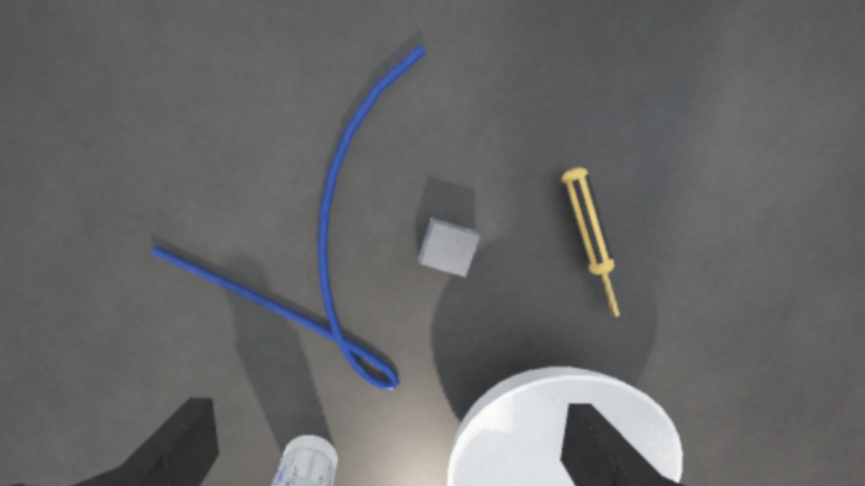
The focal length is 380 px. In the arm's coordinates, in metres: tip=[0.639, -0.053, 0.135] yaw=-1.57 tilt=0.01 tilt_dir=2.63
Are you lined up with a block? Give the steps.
Block: at (448, 247)
Going straight down, the gripper lands at: (391, 266)
Offset right in the picture ≈ 0.039 m
Offset up in the picture ≈ 0.020 m
Picture right, in the arm's axes = (cos(yaw), sin(yaw)) = (cos(-1.57), sin(-1.57)) = (0.001, -1.000)
Picture up, in the arm's axes = (-sin(yaw), cos(yaw)) = (1.000, 0.001)
Move = offset right * picture right + offset up * picture up = 0.039 * (0.001, -1.000) + 0.020 * (1.000, 0.001) = (0.020, -0.039) m
Target = tip + move = (0.639, -0.053) + (0.020, -0.039) = (0.659, -0.092) m
Length of the move = sqrt(0.020^2 + (-0.039)^2) = 0.044 m
Lined up (within 0.02 m)? 0.044 >= 0.02, so no
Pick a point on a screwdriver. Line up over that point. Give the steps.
Screwdriver: at (589, 229)
Going straight down, the gripper lands at: (391, 266)
Offset right in the picture ≈ 0.136 m
Offset up in the picture ≈ 0.034 m
Picture right, in the arm's axes = (cos(yaw), sin(yaw)) = (cos(-1.57), sin(-1.57)) = (0.001, -1.000)
Picture up, in the arm's axes = (-sin(yaw), cos(yaw)) = (1.000, 0.001)
Move = offset right * picture right + offset up * picture up = 0.136 * (0.001, -1.000) + 0.034 * (1.000, 0.001) = (0.034, -0.136) m
Target = tip + move = (0.639, -0.053) + (0.034, -0.136) = (0.673, -0.189) m
Length of the move = sqrt(0.034^2 + (-0.136)^2) = 0.140 m
Lined up before the move (within 0.02 m)? 0.140 >= 0.02, so no
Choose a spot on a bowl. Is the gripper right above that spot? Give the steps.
Bowl: at (525, 466)
Going straight down, the gripper lands at: (391, 266)
Offset right in the picture ≈ 0.118 m
Offset up in the picture ≈ -0.175 m
Picture right, in the arm's axes = (cos(yaw), sin(yaw)) = (cos(-1.57), sin(-1.57)) = (0.001, -1.000)
Picture up, in the arm's axes = (-sin(yaw), cos(yaw)) = (1.000, 0.001)
Move = offset right * picture right + offset up * picture up = 0.118 * (0.001, -1.000) + (-0.175) * (1.000, 0.001) = (-0.175, -0.118) m
Target = tip + move = (0.639, -0.053) + (-0.175, -0.118) = (0.464, -0.171) m
Length of the move = sqrt((-0.175)^2 + (-0.118)^2) = 0.211 m
Lined up (within 0.02 m)? 0.211 >= 0.02, so no
